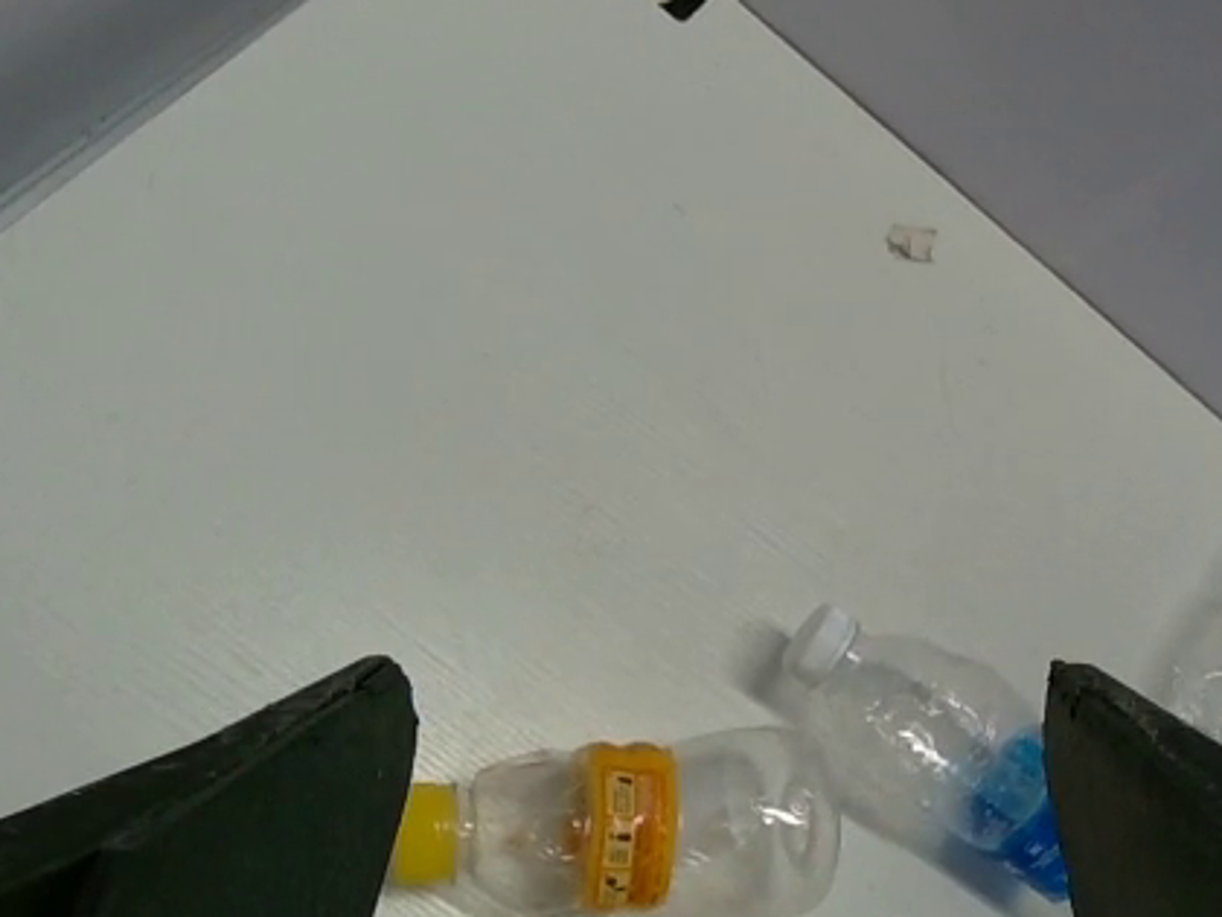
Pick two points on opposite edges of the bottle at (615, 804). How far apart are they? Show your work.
Physical size ~ 5.2 cm
Edges: (615, 746), (615, 909)
Size in pixels = 909 - 746 = 163 px
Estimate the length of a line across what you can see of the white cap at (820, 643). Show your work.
Physical size ~ 3.2 cm
Edges: (793, 677), (846, 611)
Size in pixels = sqrt((846 - 793)**2 + (677 - 611)**2) = 85 px
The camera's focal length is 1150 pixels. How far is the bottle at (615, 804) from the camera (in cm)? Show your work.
Distance = focal length * physical size / size in pixels = 1150 * 5.2 / 163 = 36.7 cm
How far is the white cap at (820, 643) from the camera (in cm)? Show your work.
Distance = focal length * physical size / size in pixels = 1150 * 3.2 / 85 = 43.3 cm
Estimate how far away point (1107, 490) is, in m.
0.568
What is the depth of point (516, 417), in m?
0.452
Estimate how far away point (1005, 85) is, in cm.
53.6
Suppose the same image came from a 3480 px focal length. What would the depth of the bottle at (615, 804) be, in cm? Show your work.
Distance = focal length * physical size / size in pixels = 3480 * 5.2 / 163 = 111.0 cm
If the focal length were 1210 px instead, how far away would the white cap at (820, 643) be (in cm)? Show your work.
Distance = focal length * physical size / size in pixels = 1210 * 3.2 / 85 = 45.6 cm
